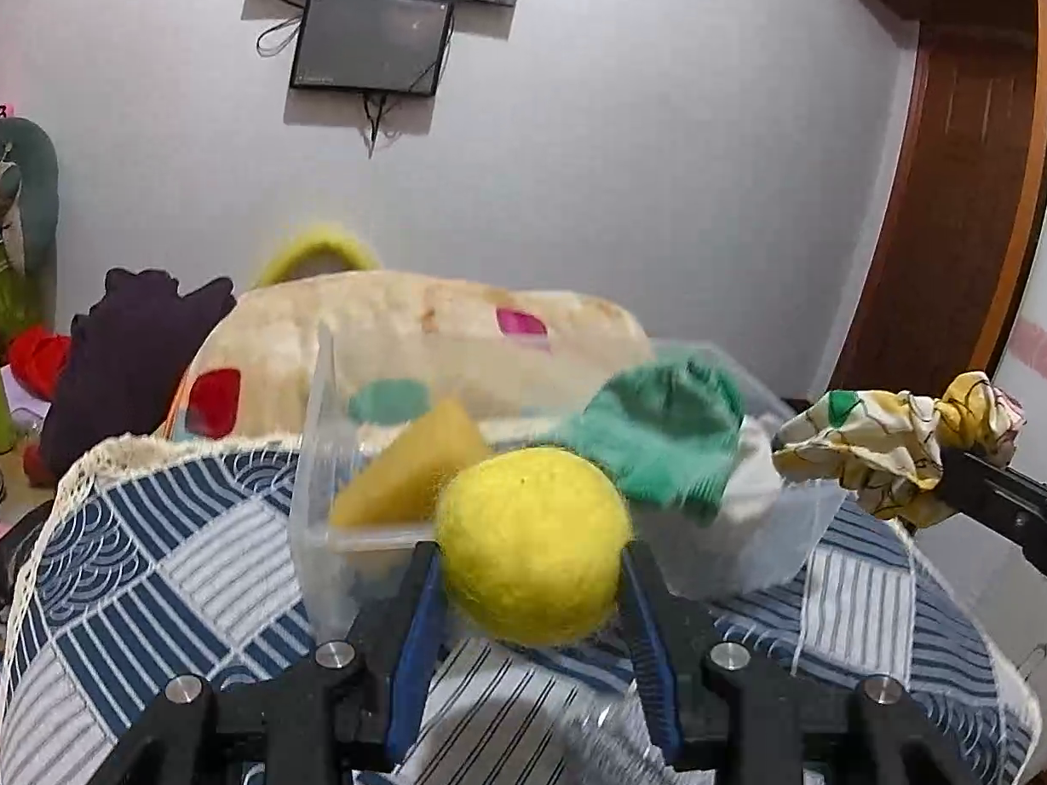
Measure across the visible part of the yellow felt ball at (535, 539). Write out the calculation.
Real size ≈ 4.5 cm
Edges: (515, 451), (559, 643)
Apparent size = √((559 - 515)² + (643 - 451)²) = 197 px
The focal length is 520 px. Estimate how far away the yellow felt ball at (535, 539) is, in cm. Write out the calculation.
Depth = focal length · real size / apparent size = 520 · 4.5 / 197 = 11.9 cm
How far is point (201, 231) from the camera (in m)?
1.189
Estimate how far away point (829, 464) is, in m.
0.134
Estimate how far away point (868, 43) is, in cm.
139.5
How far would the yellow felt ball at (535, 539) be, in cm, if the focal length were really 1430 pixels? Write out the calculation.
Depth = focal length · real size / apparent size = 1430 · 4.5 / 197 = 32.7 cm
